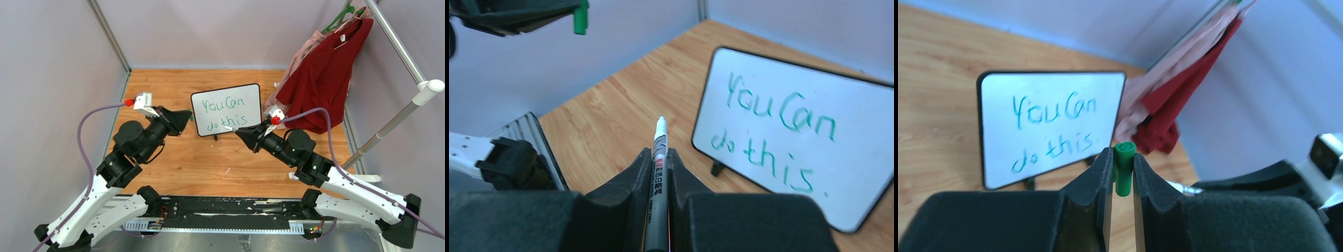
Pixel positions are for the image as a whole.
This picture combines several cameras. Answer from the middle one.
depth from camera for the grey marker seen at (659, 157)
Tell me briefly.

Depth: 0.134 m.

From where this photo was taken, how far away is the green cap seen at (581, 18)? Tell me briefly.

Estimated at 0.205 m.

What is the distance between the camera and the whiteboard seen at (863, 173)? Answer in a sentence.

That's 0.291 m.

What distance separates pixel (488, 103) from the camera? Tell me briefly.

0.625 m from the camera.

Is pixel (485, 56) farther from the camera than pixel (828, 79), or is it the other way around? Answer in a sentence.

That's pixel (485, 56).

How far is the green cap seen at (581, 18) located from pixel (485, 56)? Tell me briefly.

Around 0.533 m, point to point.

Nearer to camera: pixel (655, 104), or pixel (880, 238)? Answer in a sentence.

I'd say pixel (880, 238).

